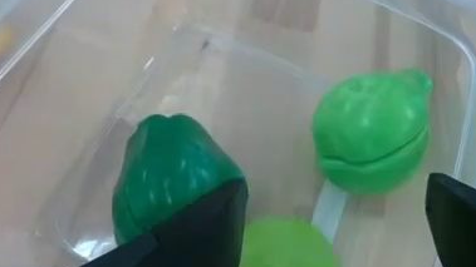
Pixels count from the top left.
Question: Tap the dark green pepper seen at (173, 181) on its side nearest the lumpy green fruit seen at (374, 132). Does it scoot left or right as the camera sees it?
Answer: Left

Question: Seen from the wrist camera, should the robot steer its gripper right or left to approach the dark green pepper seen at (173, 181)?
Answer: Left

Question: If you cropped rows off the bottom of the photo one at a time, which of the dark green pepper seen at (173, 181) or the lumpy green fruit seen at (374, 132) would disappear first?
Answer: The dark green pepper

